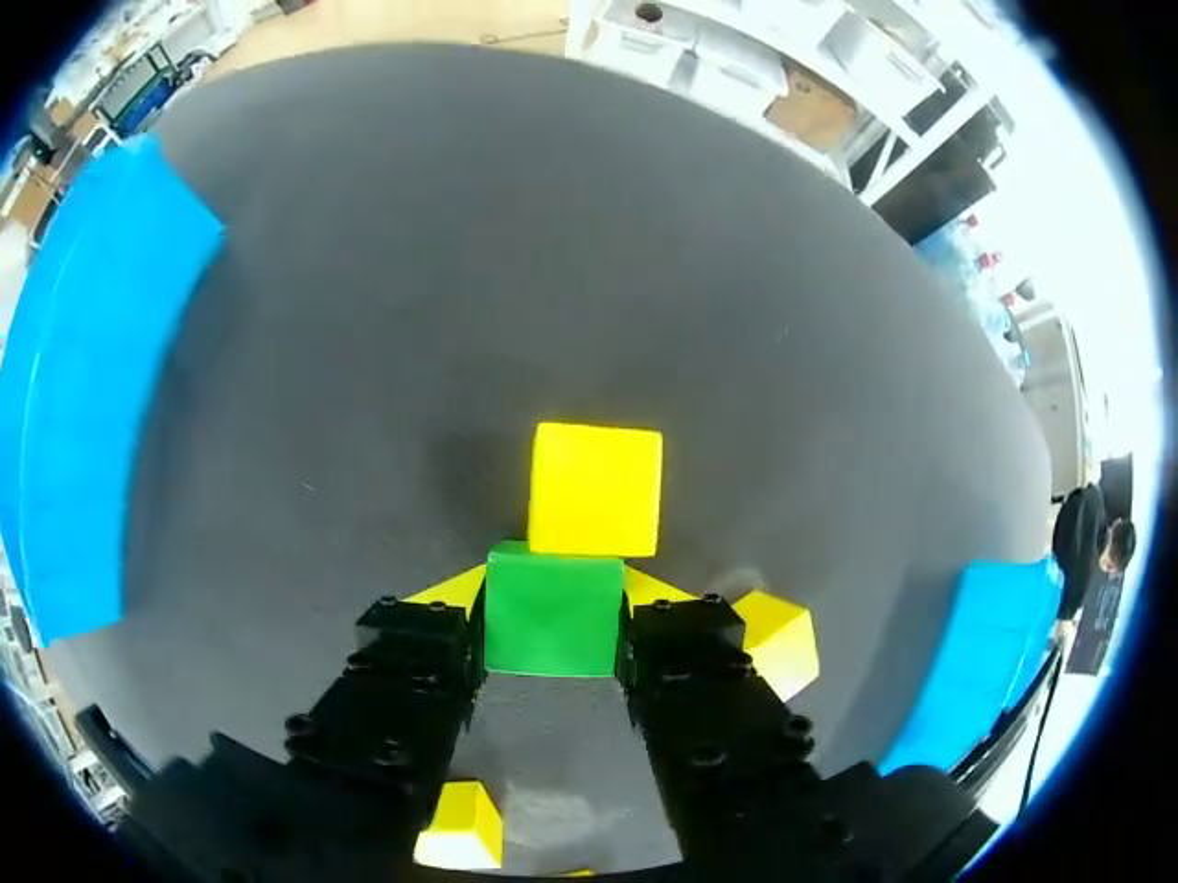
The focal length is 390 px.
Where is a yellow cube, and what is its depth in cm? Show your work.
Pixel: (595, 473)
Opposite edges: (532, 487), (659, 495)
Size in the image = sqrt((659 - 532)**2 + (495 - 487)**2) = 127 px
Actual size ~ 2.9 cm
Depth = focal length * actual size / size in the image = 390 * 2.9 / 127 = 8.9 cm
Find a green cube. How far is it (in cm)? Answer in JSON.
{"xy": [554, 606], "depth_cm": 8.2}
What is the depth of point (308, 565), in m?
0.100
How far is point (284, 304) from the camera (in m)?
0.109
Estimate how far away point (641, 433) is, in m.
0.087
